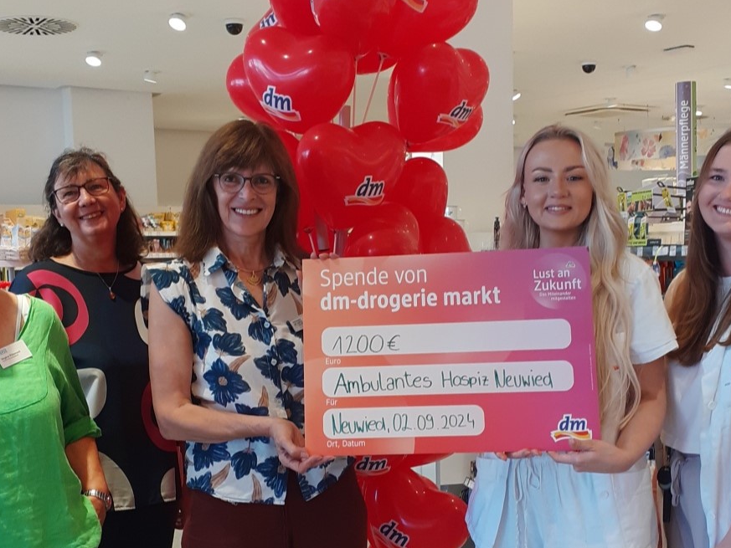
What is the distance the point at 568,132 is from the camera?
168cm

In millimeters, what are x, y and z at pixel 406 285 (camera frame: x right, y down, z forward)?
(88, 26, 1658)

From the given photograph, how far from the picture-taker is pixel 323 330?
1628 mm

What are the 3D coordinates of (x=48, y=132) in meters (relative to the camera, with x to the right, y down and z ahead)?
(-3.77, -1.68, 9.15)

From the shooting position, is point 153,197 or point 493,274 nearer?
point 493,274

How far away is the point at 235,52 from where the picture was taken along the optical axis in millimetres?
7581

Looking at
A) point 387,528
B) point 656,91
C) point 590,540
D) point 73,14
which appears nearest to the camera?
point 590,540

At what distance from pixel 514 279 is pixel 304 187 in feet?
2.46

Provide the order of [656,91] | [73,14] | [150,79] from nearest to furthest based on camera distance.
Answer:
[73,14] → [150,79] → [656,91]

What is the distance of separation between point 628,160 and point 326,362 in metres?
10.7

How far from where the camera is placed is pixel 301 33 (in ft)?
7.30

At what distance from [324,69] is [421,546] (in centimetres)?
140

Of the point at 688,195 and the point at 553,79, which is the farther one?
the point at 553,79

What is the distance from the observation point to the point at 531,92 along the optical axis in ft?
34.0

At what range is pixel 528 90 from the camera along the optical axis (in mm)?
10238

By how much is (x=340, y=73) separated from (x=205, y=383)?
940mm

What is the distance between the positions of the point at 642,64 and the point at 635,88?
4.71 feet

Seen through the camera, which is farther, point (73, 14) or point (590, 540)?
point (73, 14)

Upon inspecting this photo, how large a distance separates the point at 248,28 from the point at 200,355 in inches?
227

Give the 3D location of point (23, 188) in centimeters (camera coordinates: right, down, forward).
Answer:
(-403, -101, 904)

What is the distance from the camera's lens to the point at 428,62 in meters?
2.22

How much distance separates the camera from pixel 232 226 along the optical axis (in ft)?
5.49

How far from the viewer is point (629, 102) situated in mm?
11392
